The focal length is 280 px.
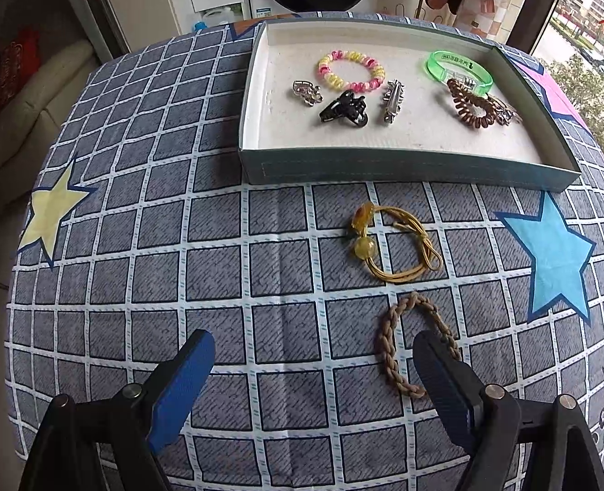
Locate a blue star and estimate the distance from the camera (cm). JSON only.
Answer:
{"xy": [552, 258], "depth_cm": 16.1}

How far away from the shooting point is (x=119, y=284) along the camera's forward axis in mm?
169

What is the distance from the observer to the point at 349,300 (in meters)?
0.16

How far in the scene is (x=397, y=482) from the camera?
11.5 centimetres

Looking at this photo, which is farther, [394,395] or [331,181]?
[331,181]

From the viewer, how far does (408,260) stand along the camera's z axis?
0.17 m

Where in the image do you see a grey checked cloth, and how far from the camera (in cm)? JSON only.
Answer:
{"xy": [201, 263], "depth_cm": 17.2}

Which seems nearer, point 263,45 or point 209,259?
point 209,259

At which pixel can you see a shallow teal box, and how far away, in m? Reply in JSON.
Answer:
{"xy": [407, 168], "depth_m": 0.174}

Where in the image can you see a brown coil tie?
[470, 105]

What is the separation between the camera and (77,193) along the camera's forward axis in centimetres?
20.5

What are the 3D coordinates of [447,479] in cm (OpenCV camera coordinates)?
(8.9, 14.4, 11.1)

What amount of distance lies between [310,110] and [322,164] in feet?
0.25

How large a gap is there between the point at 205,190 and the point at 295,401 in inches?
6.02

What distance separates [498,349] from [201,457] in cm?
19.8

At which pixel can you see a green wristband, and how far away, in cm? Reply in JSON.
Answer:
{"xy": [458, 68], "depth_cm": 24.7}

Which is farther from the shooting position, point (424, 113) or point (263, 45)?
point (263, 45)

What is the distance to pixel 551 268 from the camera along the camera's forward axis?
0.521 feet

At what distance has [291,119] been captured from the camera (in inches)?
8.40

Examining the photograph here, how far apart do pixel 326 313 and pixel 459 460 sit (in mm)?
131

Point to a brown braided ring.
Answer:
[410,344]

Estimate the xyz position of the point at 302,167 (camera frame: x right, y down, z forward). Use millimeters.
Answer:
(0, -50, 176)

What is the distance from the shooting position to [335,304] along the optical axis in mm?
159
